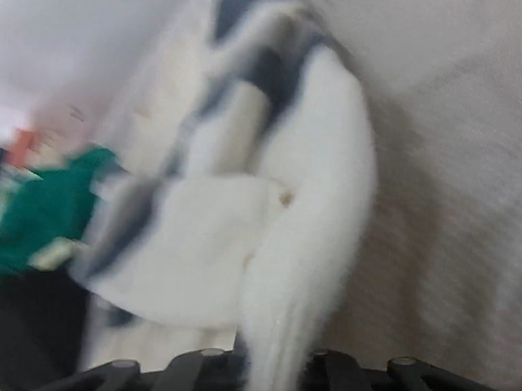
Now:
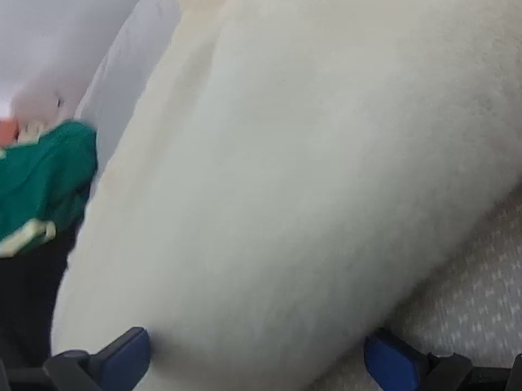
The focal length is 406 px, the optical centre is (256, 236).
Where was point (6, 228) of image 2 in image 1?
[36, 242]
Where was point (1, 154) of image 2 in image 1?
[36, 176]
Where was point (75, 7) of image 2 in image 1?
[93, 27]
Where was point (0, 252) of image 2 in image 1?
[36, 264]
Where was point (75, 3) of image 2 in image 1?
[93, 23]
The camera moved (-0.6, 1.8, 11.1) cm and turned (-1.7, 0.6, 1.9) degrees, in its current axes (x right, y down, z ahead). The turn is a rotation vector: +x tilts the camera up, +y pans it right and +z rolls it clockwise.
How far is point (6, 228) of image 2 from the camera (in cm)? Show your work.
Same point in image 1: (36, 242)
Lens distortion: too large to triangulate
Depth ≈ 53.2 cm
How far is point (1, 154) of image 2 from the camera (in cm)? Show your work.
Same point in image 1: (36, 176)
Lens distortion: too large to triangulate
Depth ≈ 64.8 cm
